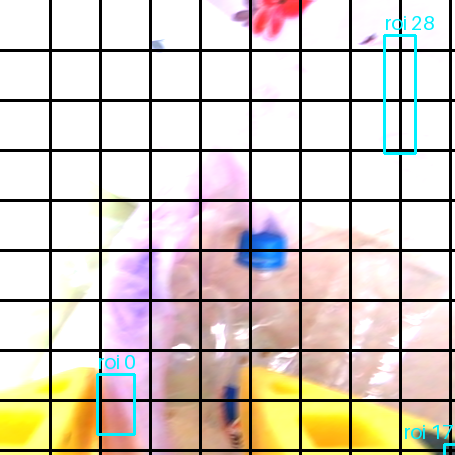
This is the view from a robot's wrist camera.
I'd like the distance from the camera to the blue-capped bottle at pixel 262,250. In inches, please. 10.7
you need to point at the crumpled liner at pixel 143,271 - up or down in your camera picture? up
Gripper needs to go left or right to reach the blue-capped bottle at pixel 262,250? right
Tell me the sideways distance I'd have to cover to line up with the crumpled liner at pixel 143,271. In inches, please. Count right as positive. -0.2
